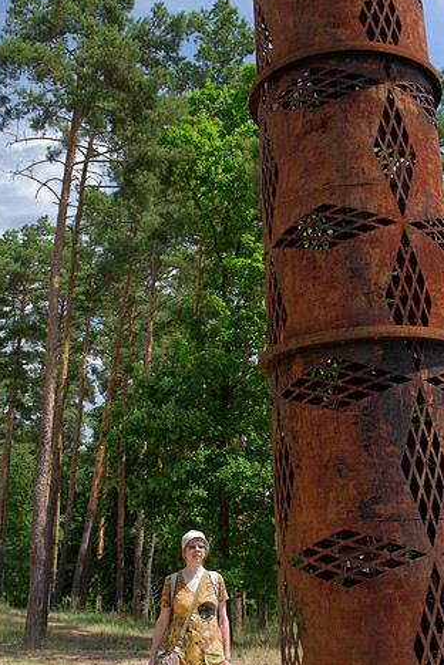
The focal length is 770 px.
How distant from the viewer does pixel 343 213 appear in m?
7.46

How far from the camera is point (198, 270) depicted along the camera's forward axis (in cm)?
2283

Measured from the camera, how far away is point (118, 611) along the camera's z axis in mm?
28547

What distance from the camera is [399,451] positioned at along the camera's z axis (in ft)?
22.3

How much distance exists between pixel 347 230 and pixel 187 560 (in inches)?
139

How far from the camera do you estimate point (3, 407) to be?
42703mm

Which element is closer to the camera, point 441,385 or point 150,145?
point 441,385

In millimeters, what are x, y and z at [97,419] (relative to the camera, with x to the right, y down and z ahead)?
(-5726, 4009, 35984)

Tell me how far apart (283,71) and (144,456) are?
41.7 ft

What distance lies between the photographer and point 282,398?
7.61 meters

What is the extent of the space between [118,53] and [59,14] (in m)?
1.98

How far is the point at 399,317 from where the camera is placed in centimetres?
726

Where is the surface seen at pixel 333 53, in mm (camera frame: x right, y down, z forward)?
(1175, -2944, 7947)

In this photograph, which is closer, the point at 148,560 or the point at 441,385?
the point at 441,385

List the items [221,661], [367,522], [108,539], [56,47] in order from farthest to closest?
[108,539]
[56,47]
[367,522]
[221,661]

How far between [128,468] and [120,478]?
7.36 meters

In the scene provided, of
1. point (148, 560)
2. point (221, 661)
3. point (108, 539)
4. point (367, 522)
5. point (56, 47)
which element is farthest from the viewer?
point (108, 539)

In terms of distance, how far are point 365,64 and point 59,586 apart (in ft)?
107

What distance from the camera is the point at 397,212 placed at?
24.6ft

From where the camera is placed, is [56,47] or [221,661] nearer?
[221,661]

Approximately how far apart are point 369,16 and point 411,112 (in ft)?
3.79

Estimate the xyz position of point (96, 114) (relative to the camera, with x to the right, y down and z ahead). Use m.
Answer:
(-3.24, -5.62, 19.68)

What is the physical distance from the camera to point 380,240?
24.2ft
